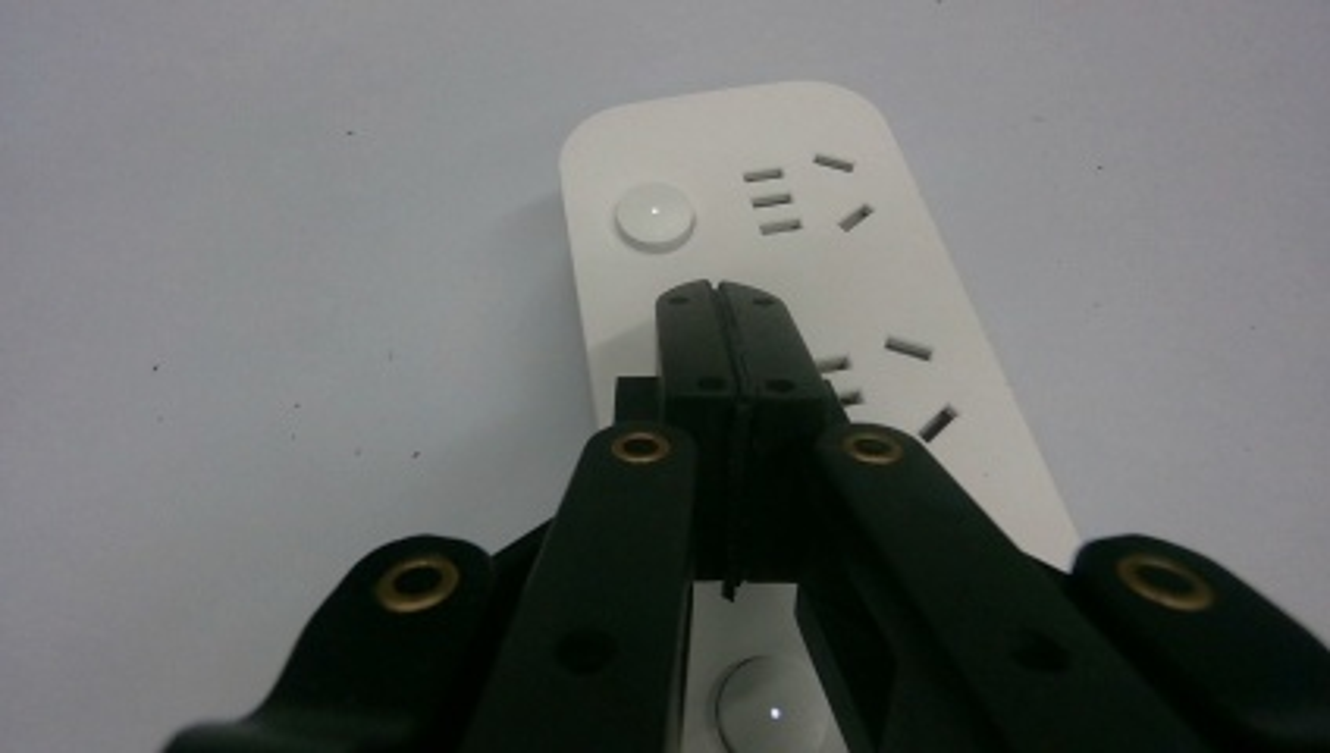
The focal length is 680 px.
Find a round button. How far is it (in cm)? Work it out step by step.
Location: (654, 211)
Endpoints: (616, 216), (691, 216)
Apparent size = 691 − 616 = 75 px
Real size ≈ 1.4 cm
Depth = focal length × real size / apparent size = 680 × 1.4 / 75 = 12.7 cm
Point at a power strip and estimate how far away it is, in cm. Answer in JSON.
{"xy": [741, 183], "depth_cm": 13.0}
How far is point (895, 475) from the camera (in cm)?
7.2
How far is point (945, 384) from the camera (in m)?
0.110
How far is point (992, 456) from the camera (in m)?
0.105
